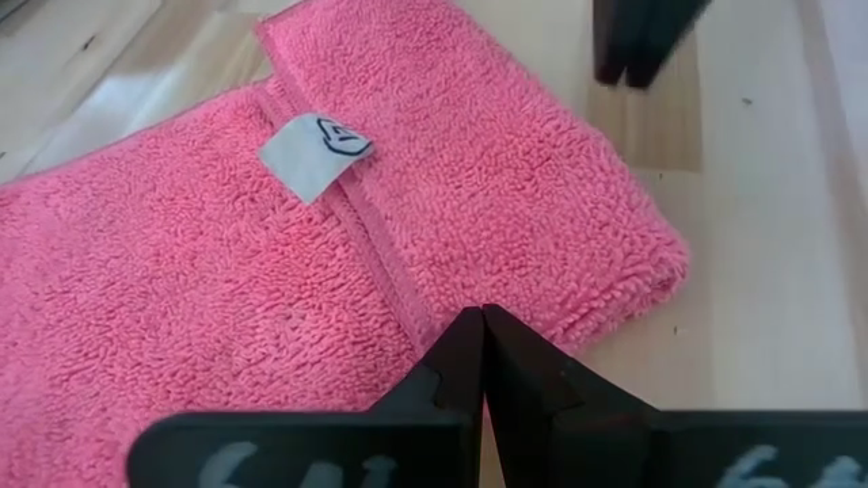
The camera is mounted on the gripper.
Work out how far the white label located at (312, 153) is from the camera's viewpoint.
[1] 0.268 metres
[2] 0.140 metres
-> 2
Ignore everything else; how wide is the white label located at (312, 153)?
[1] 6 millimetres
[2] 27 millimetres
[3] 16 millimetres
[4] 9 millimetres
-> 2
